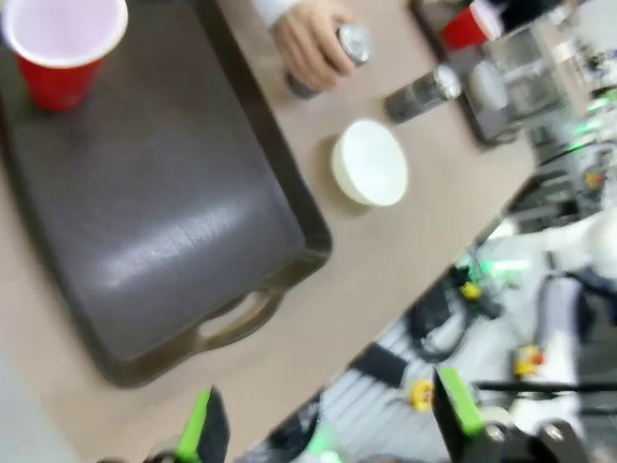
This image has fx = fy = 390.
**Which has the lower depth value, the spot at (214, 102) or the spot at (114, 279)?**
The spot at (114, 279)

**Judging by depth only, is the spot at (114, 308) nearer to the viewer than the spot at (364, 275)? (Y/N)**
Y

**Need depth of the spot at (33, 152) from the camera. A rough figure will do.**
0.29 m

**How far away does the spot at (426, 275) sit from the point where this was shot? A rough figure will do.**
0.58 m

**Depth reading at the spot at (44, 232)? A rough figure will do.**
0.29 m

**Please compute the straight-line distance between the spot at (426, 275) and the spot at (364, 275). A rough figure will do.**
0.13 m

